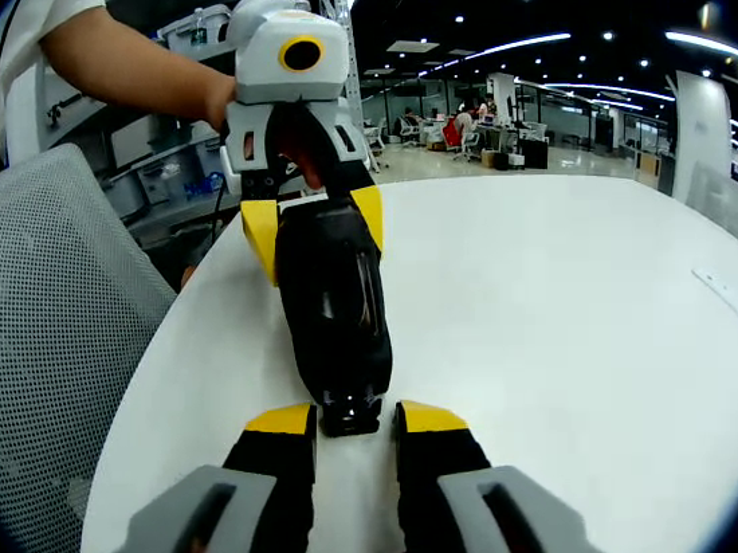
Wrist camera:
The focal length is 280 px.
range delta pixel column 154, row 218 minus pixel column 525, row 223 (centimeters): 57.2
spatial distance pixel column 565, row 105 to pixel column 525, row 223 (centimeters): 635.0
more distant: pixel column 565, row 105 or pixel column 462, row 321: pixel column 565, row 105
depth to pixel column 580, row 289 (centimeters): 18.5
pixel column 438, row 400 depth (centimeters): 12.8
